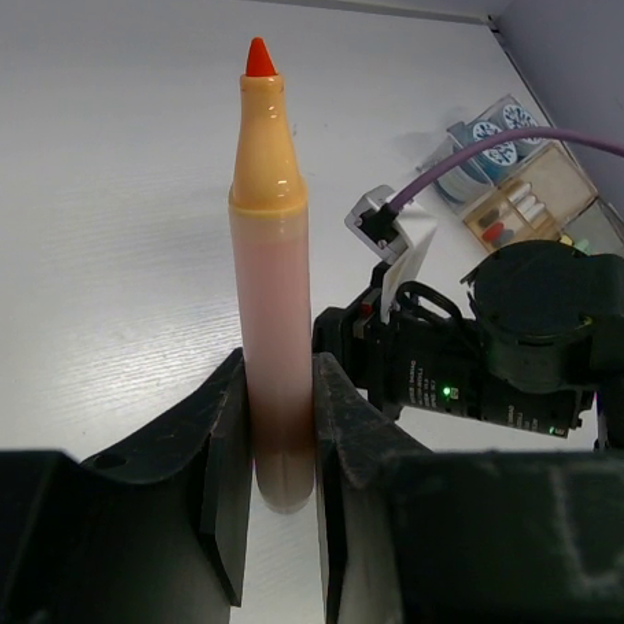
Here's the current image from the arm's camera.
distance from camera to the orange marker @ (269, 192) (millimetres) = 94
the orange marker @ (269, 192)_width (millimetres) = 14
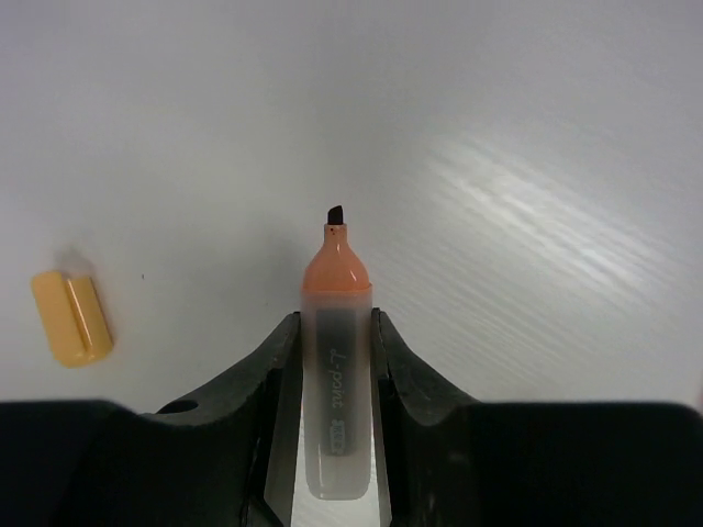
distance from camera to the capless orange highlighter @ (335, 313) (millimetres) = 131
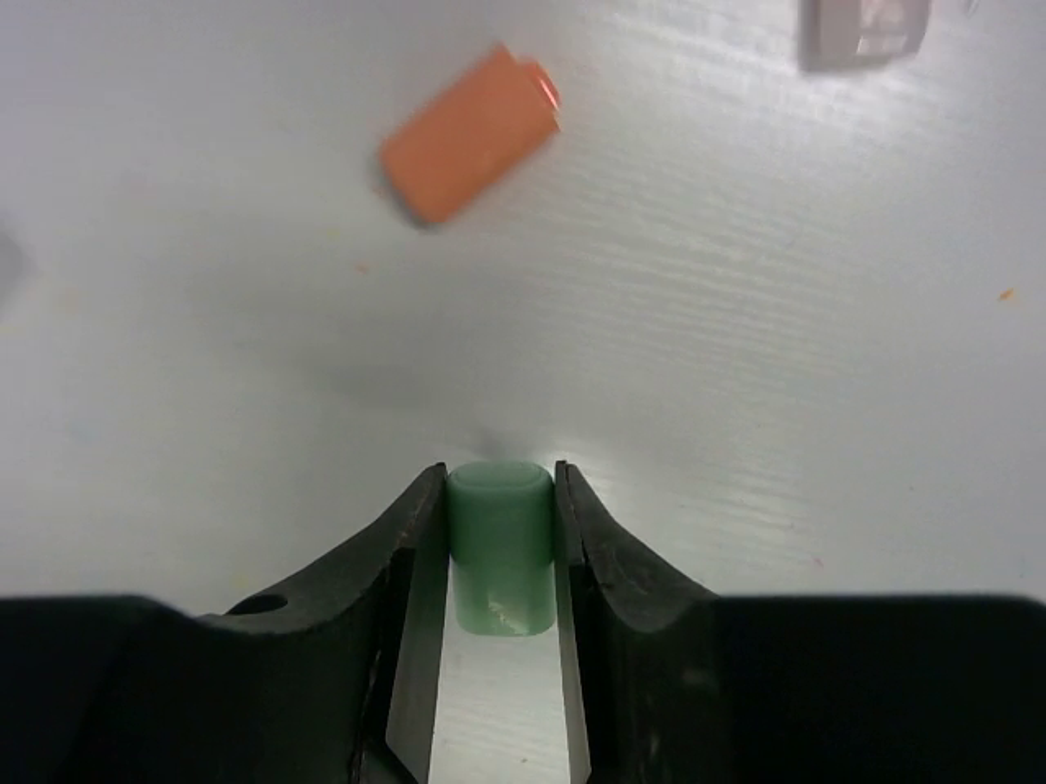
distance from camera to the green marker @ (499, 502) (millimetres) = 136
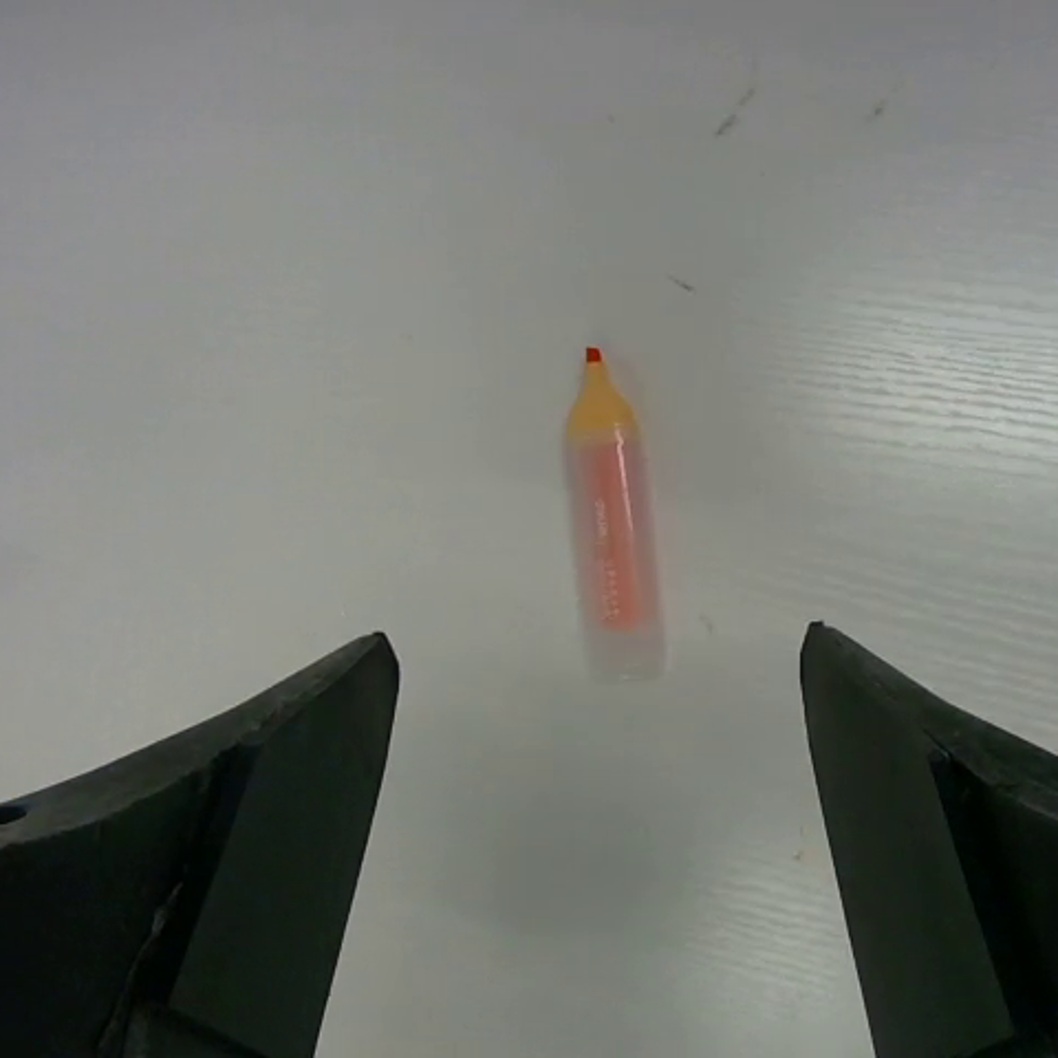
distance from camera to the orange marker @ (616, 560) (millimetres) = 280
